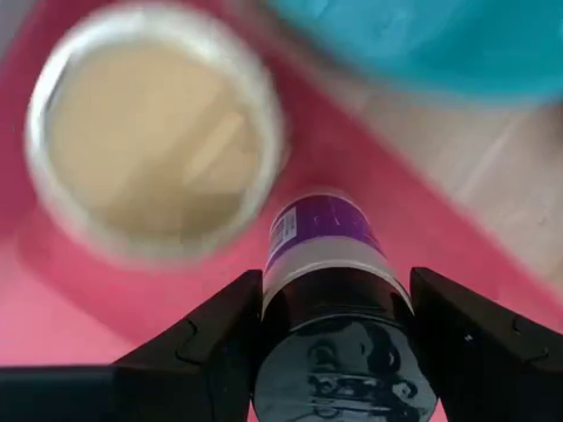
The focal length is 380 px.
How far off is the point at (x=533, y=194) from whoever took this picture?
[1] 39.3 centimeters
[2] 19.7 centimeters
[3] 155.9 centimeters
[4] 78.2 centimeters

2

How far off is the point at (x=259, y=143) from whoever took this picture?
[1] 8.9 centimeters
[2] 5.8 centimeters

1

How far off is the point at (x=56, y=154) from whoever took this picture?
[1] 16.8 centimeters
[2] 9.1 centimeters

2

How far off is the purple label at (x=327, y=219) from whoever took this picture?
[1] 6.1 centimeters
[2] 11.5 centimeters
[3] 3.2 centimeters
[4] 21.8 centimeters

2

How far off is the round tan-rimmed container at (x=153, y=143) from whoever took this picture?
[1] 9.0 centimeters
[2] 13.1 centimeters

1

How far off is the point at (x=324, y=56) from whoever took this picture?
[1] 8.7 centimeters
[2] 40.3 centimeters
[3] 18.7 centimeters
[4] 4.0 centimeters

3

